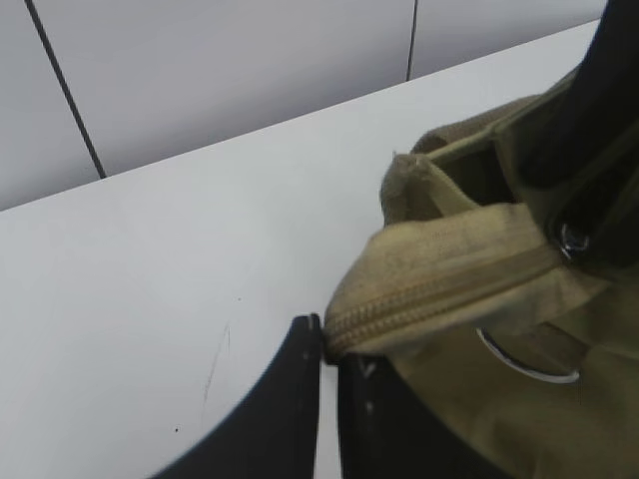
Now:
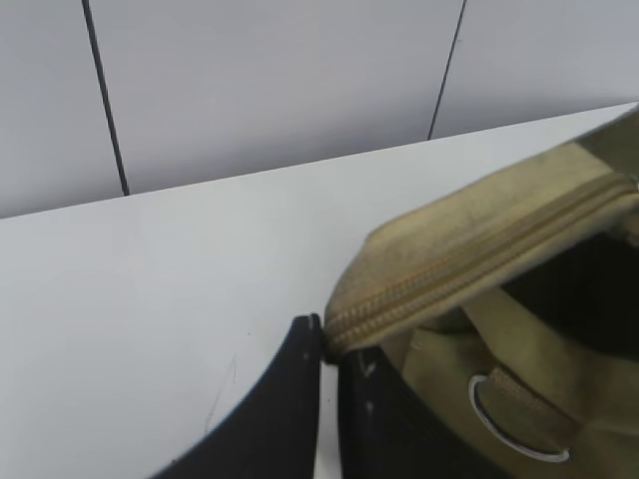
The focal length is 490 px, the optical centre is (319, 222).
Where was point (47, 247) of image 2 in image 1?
[26, 240]
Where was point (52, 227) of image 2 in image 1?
[29, 218]
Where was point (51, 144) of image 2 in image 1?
[13, 133]
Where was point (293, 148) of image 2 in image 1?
[266, 108]
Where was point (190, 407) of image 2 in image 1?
[188, 378]
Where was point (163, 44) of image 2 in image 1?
[110, 12]
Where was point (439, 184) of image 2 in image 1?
[421, 125]
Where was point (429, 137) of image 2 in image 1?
[407, 79]
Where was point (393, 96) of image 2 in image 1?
[364, 40]
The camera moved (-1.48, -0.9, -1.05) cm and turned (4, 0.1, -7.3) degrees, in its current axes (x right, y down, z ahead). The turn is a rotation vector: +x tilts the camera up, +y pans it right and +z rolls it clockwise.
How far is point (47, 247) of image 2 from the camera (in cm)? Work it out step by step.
Match in image 1: (26, 240)
Lens distortion: small
Corrected for the turn = (26, 240) rotated by (-4, -0.1, 7.3) degrees = (22, 237)
Disparity in x = 22 - 47 = -25 px
Pixels from centre = 22 - 319 = -297 px
Depth = (focal length * move right - pixels from centre * move ahead) / disparity = (490 * (-1.48) - (-297) * (-1.05)) / (-25) = (-725.2 - 311.85) / (-25) = -1037.05 / (-25) = 41.5 cm
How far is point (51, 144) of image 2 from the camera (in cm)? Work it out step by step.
Match in image 1: (13, 133)
Lens distortion: small
Corrected for the turn = (13, 133) rotated by (-4, -0.1, 7.3) degrees = (27, 130)
Disparity in x = 27 - 51 = -24 px
Pixels from centre = 27 - 319 = -292 px
Depth = (focal length * move right - pixels from centre * move ahead) / disparity = (490 * (-1.48) - (-292) * (-1.05)) / (-24) = (-725.2 - 306.6) / (-24) = -1031.8 / (-24) = 43.0 cm
